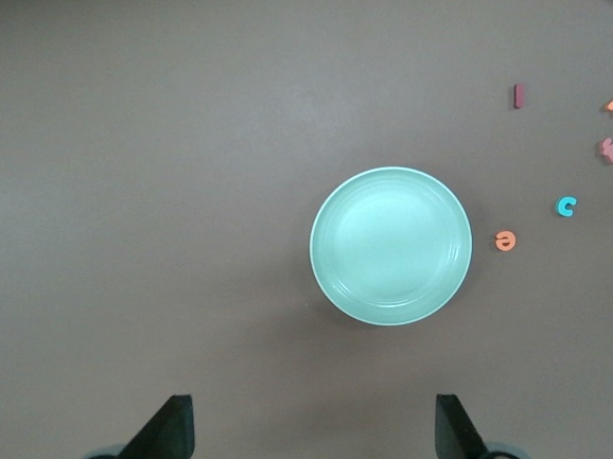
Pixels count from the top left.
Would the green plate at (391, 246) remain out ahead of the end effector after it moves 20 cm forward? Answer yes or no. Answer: Yes.
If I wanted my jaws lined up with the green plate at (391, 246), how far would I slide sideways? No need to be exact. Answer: Right: 7 cm.
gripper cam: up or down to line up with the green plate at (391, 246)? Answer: Up.
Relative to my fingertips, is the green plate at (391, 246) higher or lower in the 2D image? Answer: Higher.
